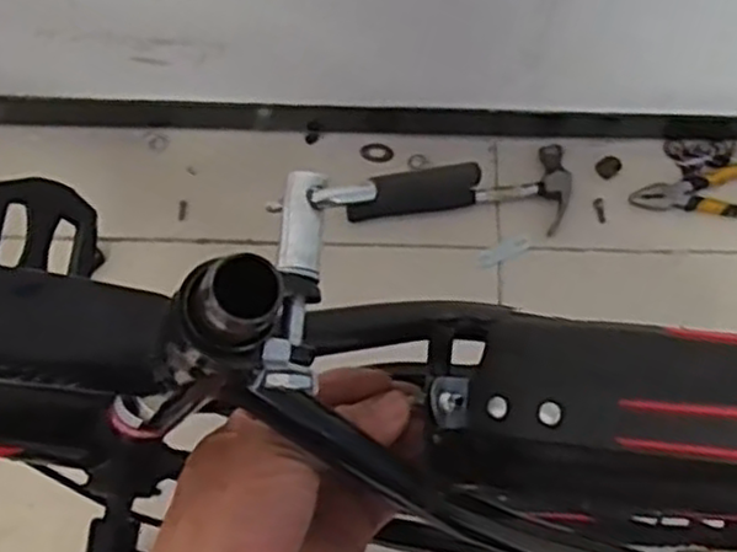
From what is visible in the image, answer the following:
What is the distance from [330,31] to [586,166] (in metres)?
0.293

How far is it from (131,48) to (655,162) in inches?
20.64

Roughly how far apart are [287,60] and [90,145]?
23.0 centimetres

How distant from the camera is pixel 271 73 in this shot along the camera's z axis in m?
0.817

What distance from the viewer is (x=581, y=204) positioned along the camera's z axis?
86.2cm

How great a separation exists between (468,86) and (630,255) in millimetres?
238

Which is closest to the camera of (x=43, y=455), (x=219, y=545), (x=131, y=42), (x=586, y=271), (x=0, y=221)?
(x=219, y=545)

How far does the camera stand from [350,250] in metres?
0.876

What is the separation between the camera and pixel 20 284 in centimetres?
28.4

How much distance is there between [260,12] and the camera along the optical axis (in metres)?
0.747

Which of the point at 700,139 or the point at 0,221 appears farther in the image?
the point at 700,139

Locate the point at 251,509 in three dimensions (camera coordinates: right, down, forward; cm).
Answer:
(-4.2, 8.5, 31.6)

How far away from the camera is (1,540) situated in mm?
823

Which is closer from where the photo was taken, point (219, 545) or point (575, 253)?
point (219, 545)

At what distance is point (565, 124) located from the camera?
2.924 feet

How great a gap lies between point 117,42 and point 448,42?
0.963 ft

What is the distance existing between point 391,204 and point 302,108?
0.131 m

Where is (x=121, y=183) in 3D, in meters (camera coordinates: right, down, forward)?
(-0.253, -0.095, 0.892)

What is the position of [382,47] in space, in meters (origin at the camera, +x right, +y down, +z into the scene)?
(0.013, -0.209, 0.785)

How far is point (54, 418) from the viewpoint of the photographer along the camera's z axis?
476mm

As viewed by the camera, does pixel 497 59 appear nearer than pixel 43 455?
No

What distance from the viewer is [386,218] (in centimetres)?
87.5

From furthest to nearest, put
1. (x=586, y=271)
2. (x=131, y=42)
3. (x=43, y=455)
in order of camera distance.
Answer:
(x=586, y=271) > (x=131, y=42) > (x=43, y=455)
